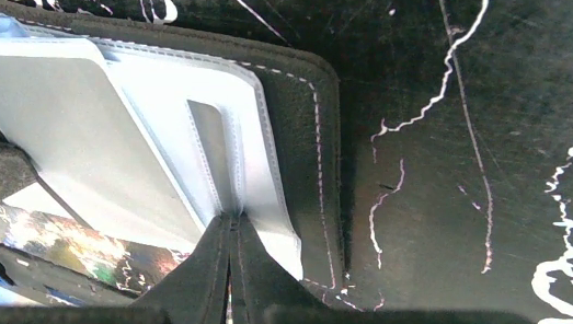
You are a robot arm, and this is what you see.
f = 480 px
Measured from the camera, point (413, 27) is 8.1 cm away.
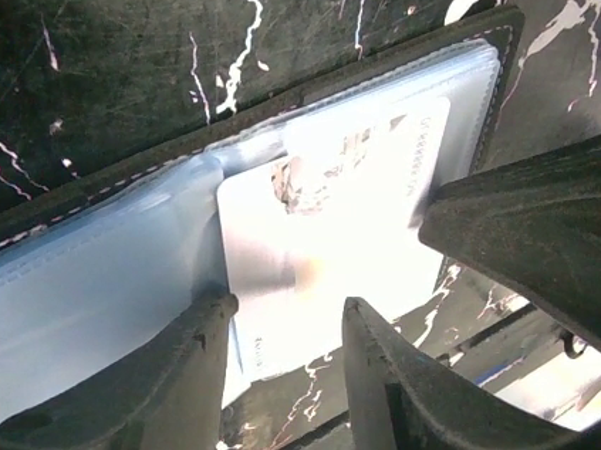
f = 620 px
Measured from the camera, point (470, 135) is 15.5 cm away.
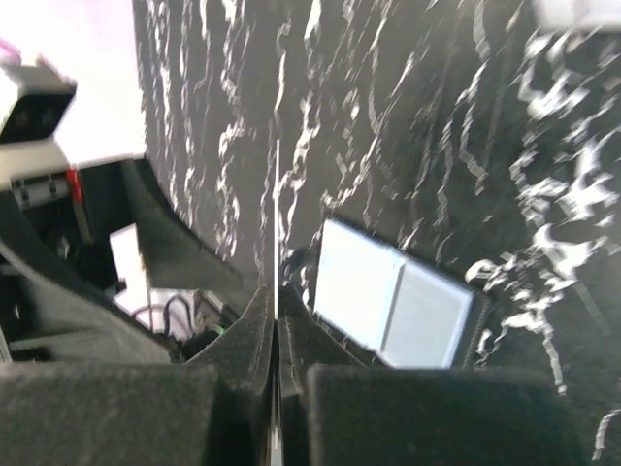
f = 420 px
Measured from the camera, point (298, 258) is 42.7 cm away.
